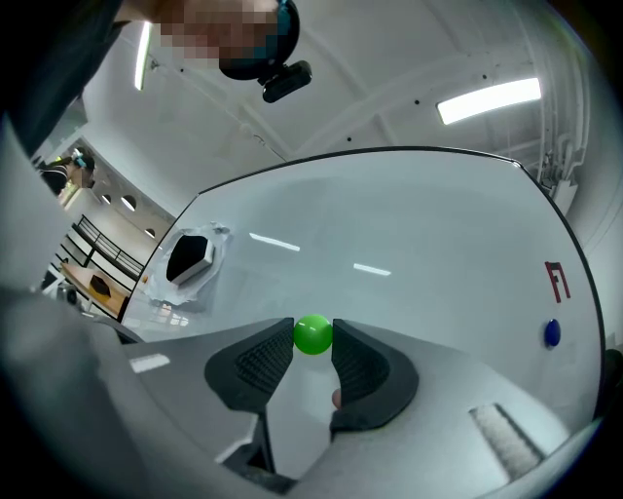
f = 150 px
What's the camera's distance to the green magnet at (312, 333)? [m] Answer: Approx. 0.101 metres
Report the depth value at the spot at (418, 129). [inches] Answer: Approx. 56.5 inches
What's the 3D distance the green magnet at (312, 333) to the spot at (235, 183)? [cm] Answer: Approx. 53.9 centimetres
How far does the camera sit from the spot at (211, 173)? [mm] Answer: Approx. 2047 millimetres
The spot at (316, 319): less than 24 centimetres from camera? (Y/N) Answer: Y
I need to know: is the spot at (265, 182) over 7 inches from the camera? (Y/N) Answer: Y
